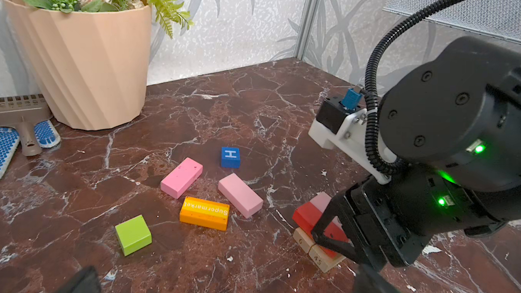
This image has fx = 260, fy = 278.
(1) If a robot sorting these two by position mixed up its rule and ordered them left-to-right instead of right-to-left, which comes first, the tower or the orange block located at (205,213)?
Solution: the orange block
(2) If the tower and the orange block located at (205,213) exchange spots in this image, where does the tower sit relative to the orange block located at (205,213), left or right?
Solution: left
